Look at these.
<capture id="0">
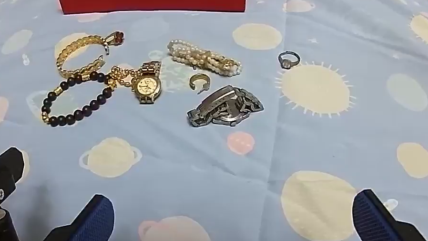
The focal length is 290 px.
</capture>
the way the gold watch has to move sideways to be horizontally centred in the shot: right.
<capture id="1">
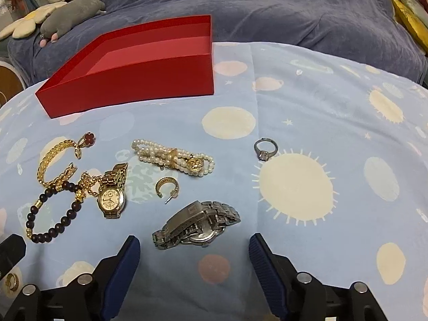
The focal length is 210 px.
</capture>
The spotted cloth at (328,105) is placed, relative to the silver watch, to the right in this shot.
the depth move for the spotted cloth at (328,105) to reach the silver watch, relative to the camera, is closer
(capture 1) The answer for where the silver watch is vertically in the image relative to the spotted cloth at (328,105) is down.
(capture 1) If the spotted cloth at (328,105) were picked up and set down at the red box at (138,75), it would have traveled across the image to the left.
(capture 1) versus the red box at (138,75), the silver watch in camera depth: closer
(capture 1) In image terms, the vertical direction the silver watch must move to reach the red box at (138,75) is up.
